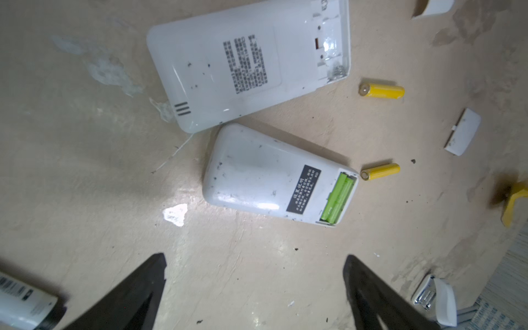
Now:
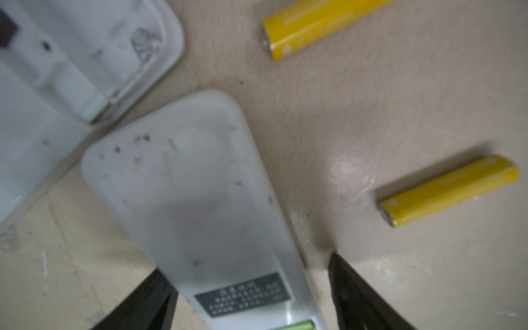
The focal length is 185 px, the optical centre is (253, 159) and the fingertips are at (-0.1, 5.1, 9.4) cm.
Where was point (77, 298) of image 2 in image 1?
[178, 185]
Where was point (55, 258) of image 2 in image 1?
[197, 142]
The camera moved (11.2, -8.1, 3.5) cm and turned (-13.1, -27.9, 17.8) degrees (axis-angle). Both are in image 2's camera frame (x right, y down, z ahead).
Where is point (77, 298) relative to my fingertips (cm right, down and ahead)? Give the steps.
Match in image 1: (178, 185)
Lens distortion: small
Without the rotation = (178, 185) rotated by (13.1, 27.9, -17.8) degrees = (275, 149)
Shift in x = 275 - 77 = 198 px
Pixels from centre = 275 - 253 = 22 px
Depth = (focal length * move right - pixels from centre * move ahead) / shift = (185 * 11.2 - 22 * 3.5) / 198 = (2072 - 77) / 198 = 1995 / 198 = 10.1 cm
Right of the camera: about -9.6 cm
Down from the camera: about 7.1 cm
Offset = (right, down, depth) - fingertips = (-9.6, 7.1, 10.1) - (-0.1, 5.1, 9.4) = (-9.5, 2.0, 0.7) cm
Between the fingers? no
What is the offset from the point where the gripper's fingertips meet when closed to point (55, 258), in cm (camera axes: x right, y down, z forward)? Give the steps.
Match in image 1: (197, 142)
Lens distortion: small
Without the rotation = (197, 142) rotated by (13.1, 27.9, -17.8) degrees = (278, 103)
Shift in x = 278 - 55 = 223 px
Pixels from centre = 278 - 253 = 25 px
Depth = (focal length * move right - pixels from centre * move ahead) / shift = (185 * 11.2 - 25 * 3.5) / 223 = (2072 - 87.5) / 223 = 1984.5 / 223 = 8.9 cm
Right of the camera: about -9.5 cm
Down from the camera: about 4.5 cm
Offset = (right, down, depth) - fingertips = (-9.5, 4.5, 8.9) - (-0.1, 5.1, 9.4) = (-9.4, -0.6, -0.5) cm
Between the fingers? no
